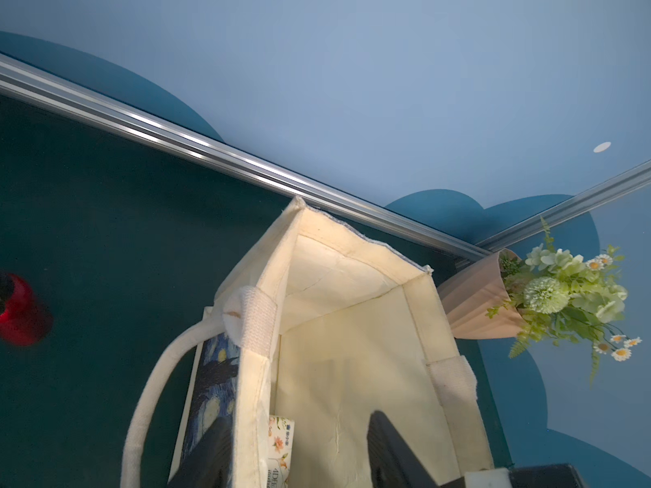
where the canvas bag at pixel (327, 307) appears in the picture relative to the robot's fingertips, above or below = Above
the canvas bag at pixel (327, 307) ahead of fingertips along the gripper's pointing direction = 9 inches
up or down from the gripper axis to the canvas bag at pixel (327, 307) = Down
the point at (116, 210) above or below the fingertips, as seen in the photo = Above
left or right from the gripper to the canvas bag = Right
